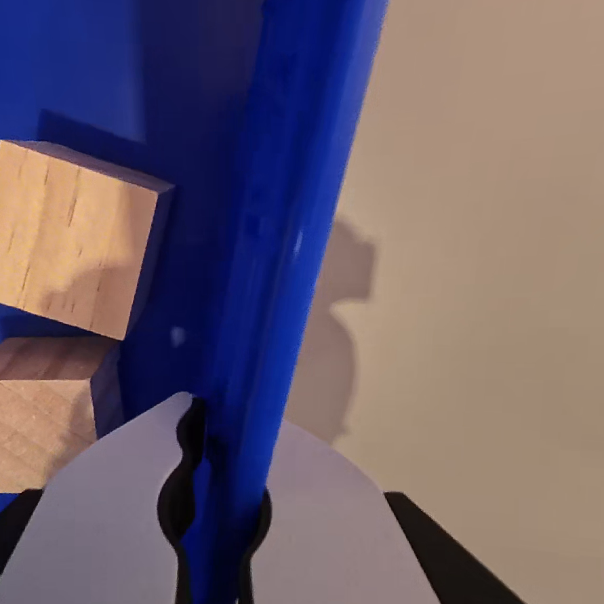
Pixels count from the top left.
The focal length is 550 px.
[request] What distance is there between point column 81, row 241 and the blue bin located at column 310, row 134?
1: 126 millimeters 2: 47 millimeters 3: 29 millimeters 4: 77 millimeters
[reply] 4
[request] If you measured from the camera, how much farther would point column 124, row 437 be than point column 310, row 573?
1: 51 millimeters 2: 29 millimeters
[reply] 2
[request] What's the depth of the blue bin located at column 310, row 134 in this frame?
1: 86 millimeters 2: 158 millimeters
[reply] 1
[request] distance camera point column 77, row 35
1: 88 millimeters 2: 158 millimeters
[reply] 2
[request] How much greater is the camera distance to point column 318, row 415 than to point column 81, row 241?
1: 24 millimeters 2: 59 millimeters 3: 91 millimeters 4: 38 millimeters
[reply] 2
